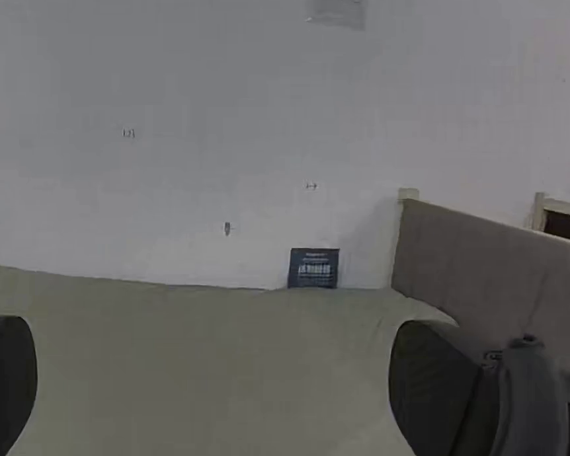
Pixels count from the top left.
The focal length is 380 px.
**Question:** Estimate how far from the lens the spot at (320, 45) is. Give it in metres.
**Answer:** 1.162 metres

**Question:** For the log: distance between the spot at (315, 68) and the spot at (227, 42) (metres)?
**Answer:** 0.307 metres

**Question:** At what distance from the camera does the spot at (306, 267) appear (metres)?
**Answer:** 1.307 metres

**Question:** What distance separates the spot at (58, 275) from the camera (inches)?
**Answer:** 40.7 inches

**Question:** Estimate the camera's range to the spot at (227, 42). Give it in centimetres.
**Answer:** 108.4 centimetres

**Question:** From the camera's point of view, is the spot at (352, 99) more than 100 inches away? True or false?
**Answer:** false

